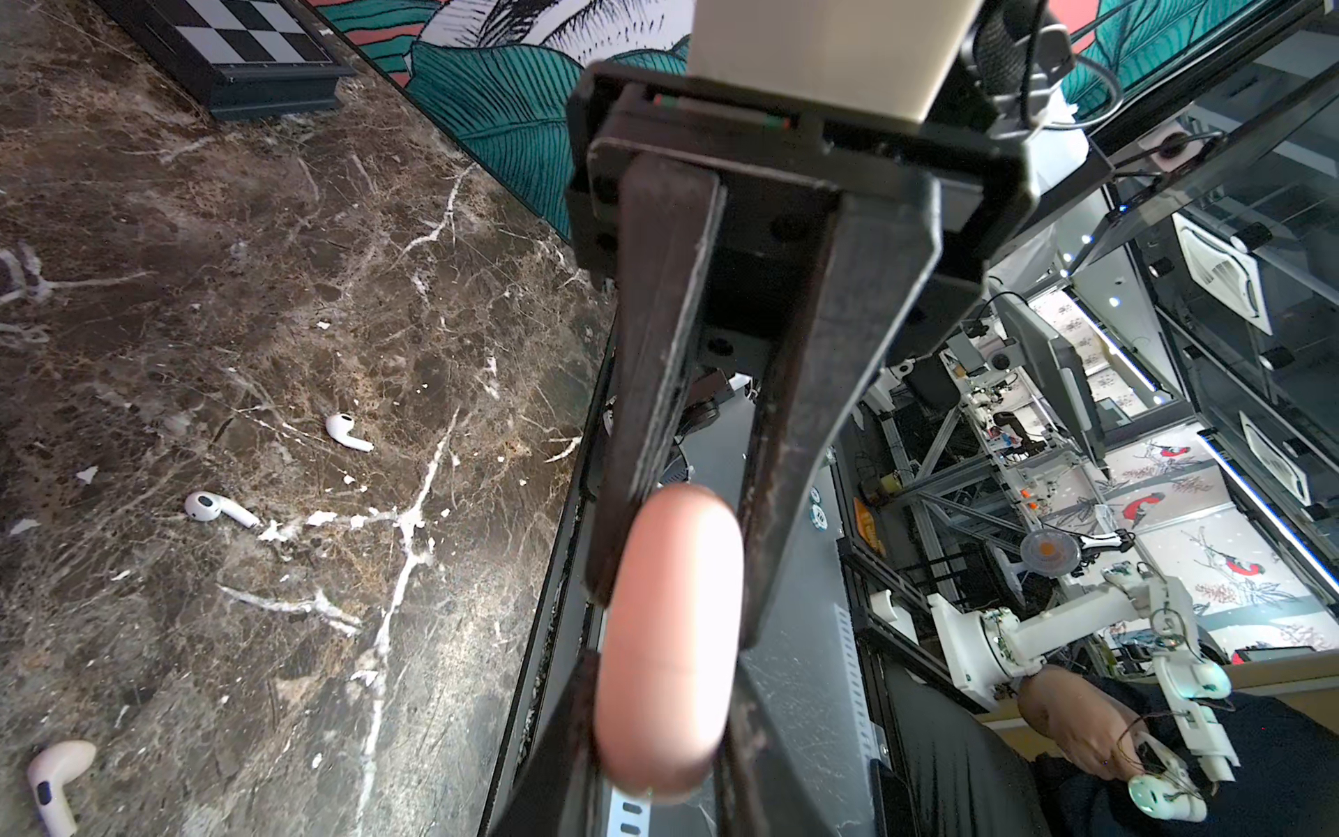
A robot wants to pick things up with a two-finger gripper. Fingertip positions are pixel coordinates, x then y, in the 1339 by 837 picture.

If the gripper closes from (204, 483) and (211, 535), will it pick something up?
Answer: Yes

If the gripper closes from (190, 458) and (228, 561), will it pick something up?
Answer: Yes

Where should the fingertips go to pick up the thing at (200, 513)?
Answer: [[209, 471], [214, 548]]

